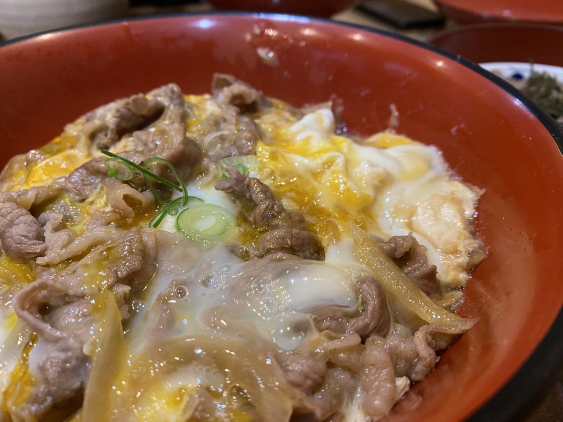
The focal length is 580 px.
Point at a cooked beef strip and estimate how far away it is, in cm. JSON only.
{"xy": [270, 219], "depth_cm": 15.5}
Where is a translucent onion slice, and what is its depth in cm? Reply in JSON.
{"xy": [403, 284], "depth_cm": 14.4}
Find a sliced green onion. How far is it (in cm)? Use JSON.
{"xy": [144, 170], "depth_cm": 15.7}
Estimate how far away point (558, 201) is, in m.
0.141
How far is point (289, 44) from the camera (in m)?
0.217
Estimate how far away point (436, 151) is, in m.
0.192
